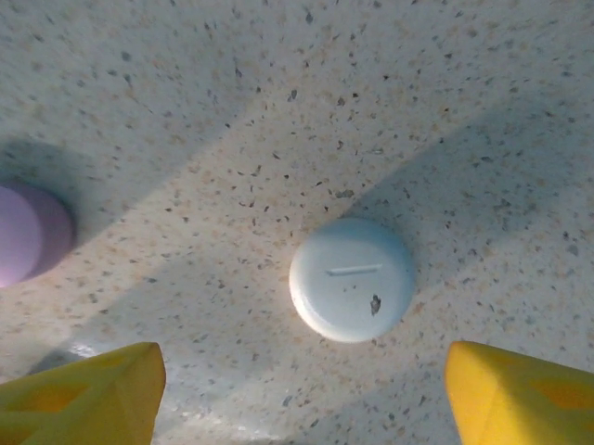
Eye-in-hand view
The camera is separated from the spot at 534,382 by 0.069 m.
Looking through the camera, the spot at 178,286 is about 0.159 m away.
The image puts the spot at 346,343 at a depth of 0.160 m.
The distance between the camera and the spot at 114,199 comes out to 0.156 m.
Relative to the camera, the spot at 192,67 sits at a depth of 0.151 m.
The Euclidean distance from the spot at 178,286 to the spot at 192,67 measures 0.094 m.
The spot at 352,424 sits 0.163 m from the camera.
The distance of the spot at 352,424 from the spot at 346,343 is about 0.038 m.
